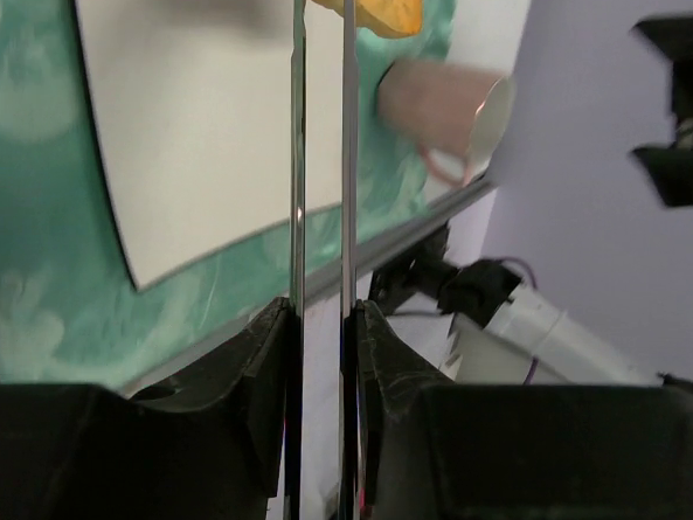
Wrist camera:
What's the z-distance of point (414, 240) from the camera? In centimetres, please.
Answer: 63.6 cm
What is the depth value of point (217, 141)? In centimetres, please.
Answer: 30.8 cm
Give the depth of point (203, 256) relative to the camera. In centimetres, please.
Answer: 33.6 cm
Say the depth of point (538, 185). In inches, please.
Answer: 31.6 in
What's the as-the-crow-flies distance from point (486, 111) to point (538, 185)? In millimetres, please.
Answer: 434 mm
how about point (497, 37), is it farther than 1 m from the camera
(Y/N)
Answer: N
